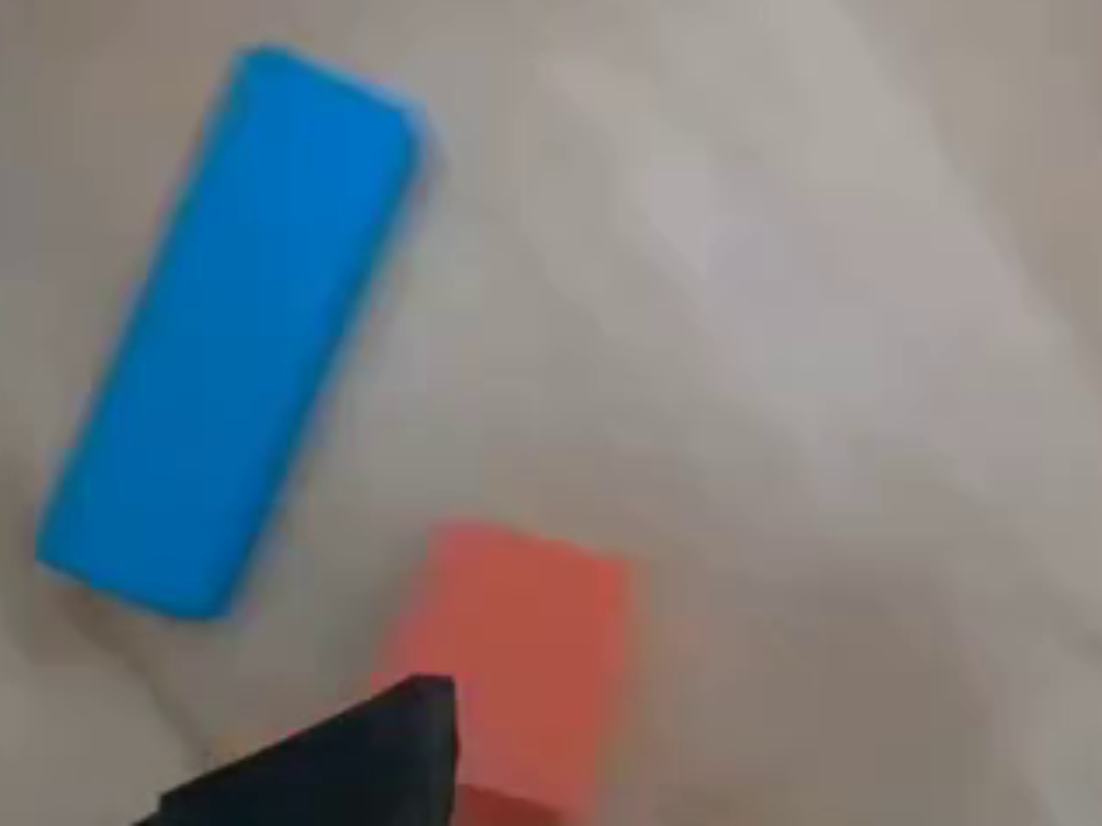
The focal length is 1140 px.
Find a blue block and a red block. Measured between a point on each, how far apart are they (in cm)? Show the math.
Blue block: at (274, 239), depth ~ 15.0 cm
Red block: at (516, 621), depth ~ 14.9 cm
Difference across the image ~ 6.0 cm
Depth difference = 15.0 - 14.9 = 0.1 cm
Straight-line distance = sqrt(difference across the image**2 + depth difference**2) = sqrt(6.0**2 + 0.1**2) = 6.0 cm
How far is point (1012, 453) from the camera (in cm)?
17.6
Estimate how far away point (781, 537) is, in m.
0.173
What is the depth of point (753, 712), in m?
0.173
